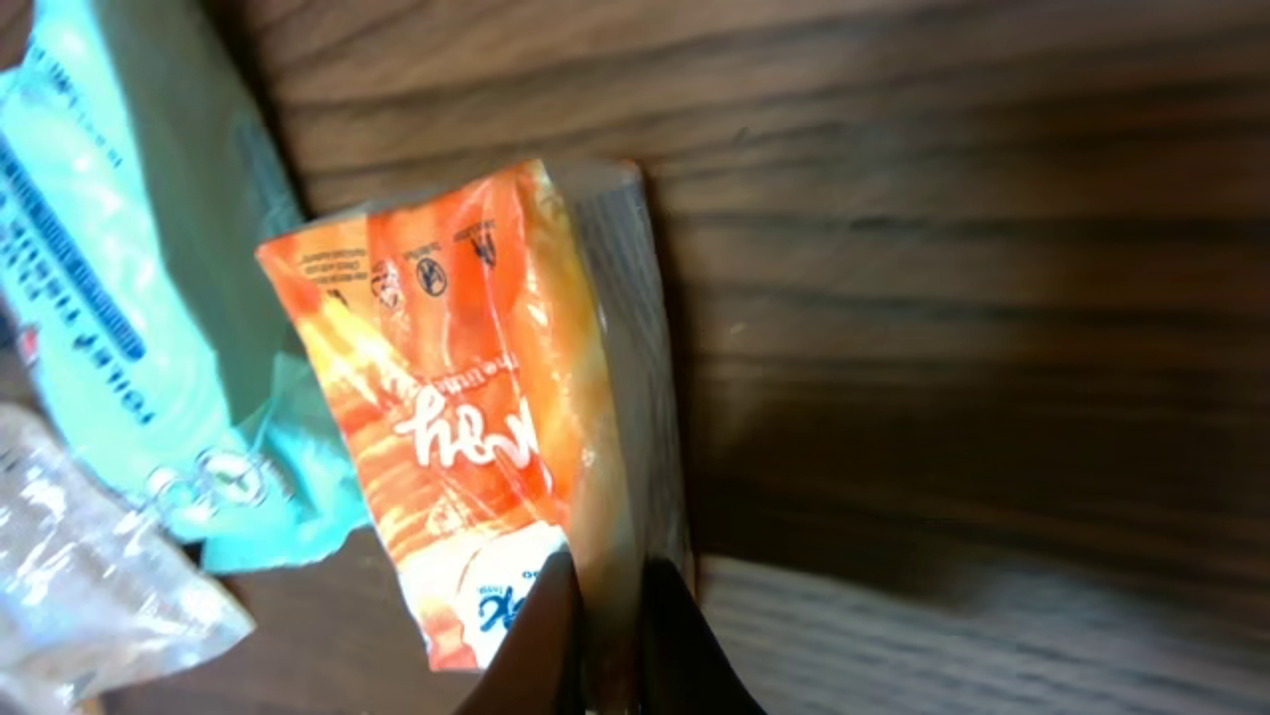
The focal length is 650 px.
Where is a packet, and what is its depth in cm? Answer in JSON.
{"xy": [473, 298], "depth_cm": 8.4}
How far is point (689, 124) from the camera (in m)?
0.085
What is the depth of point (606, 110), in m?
0.090
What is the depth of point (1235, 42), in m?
0.059
